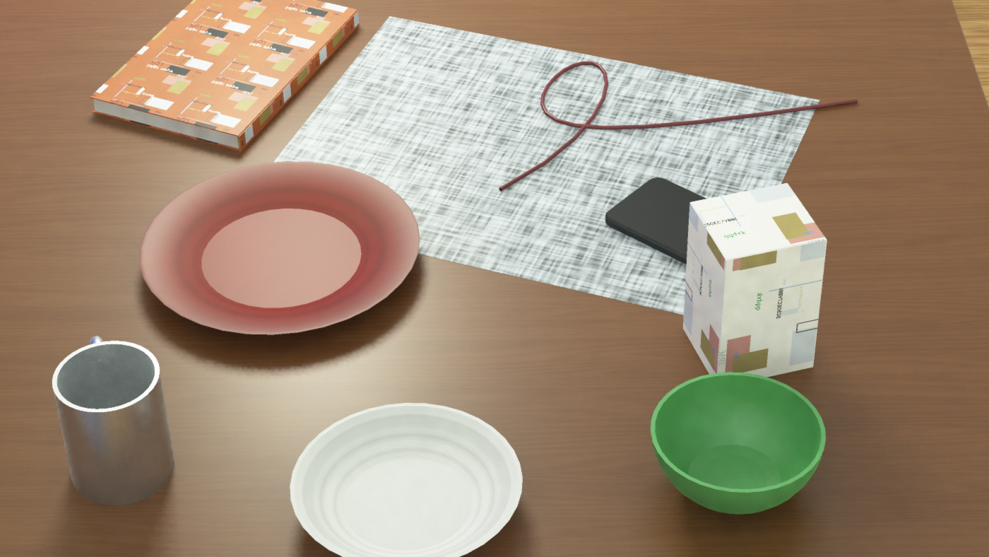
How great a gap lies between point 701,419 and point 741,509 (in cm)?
9.8

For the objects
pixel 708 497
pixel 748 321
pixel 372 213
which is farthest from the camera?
pixel 372 213

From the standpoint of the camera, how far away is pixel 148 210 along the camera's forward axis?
65.88 inches

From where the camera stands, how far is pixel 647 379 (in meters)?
1.502

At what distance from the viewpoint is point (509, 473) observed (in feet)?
4.590

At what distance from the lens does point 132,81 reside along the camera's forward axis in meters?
1.793

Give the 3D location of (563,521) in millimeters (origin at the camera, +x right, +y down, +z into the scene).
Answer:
(47, 166, 1392)

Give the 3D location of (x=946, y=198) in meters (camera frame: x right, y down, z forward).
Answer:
(0.371, -0.065, 1.668)

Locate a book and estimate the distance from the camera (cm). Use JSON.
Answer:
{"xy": [225, 67], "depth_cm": 180.8}

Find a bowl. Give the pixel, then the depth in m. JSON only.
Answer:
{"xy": [737, 441], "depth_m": 1.440}

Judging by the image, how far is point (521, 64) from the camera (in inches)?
72.16

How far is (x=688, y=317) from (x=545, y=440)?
0.515ft

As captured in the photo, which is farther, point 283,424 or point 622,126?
point 622,126

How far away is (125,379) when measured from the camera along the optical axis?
4.692ft

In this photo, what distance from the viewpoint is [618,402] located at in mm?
1484

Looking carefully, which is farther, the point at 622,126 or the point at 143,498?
the point at 622,126

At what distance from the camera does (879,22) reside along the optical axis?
6.163 feet

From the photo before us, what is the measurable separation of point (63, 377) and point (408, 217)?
346 millimetres

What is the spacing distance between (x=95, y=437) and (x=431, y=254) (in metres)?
0.356
